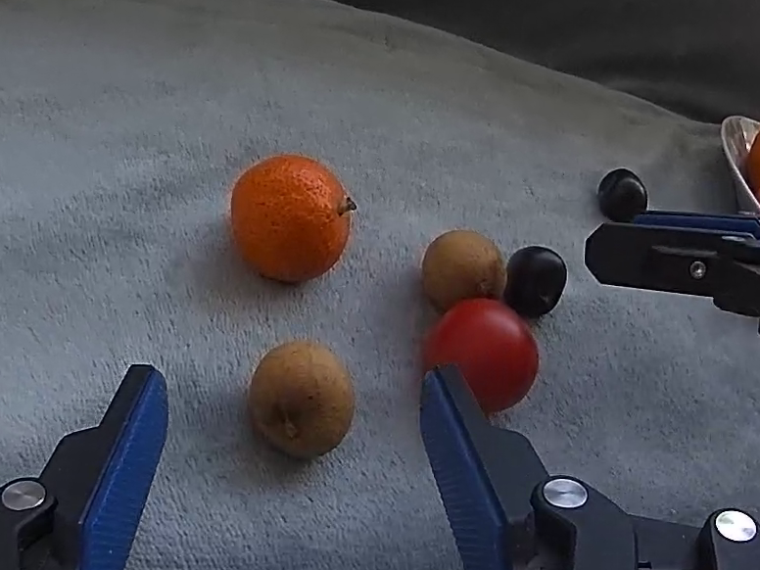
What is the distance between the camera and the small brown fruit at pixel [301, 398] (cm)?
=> 13.1 cm
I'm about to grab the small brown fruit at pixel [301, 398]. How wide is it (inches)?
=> 1.0 in
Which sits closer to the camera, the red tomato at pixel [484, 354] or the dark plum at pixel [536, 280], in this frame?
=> the red tomato
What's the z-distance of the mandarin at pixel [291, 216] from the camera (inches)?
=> 6.4 in
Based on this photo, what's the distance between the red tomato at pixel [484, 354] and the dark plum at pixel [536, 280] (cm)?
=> 4.9 cm
